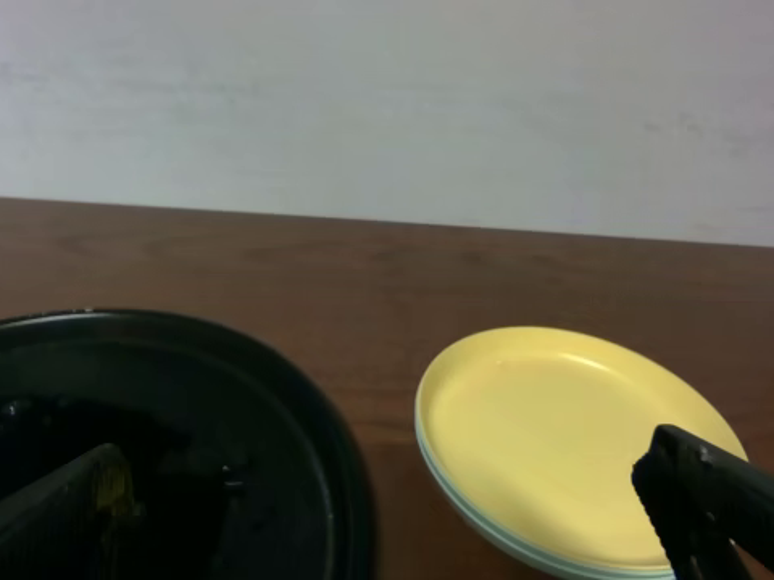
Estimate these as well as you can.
1. Does the yellow plate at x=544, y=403 lie left or right of the jaws?
right
2. If the hand keeps moving straight where it points, how far until the fingertips are level with the yellow plate? Measure in cm. Roughly is fine. Leave out the unit.
21
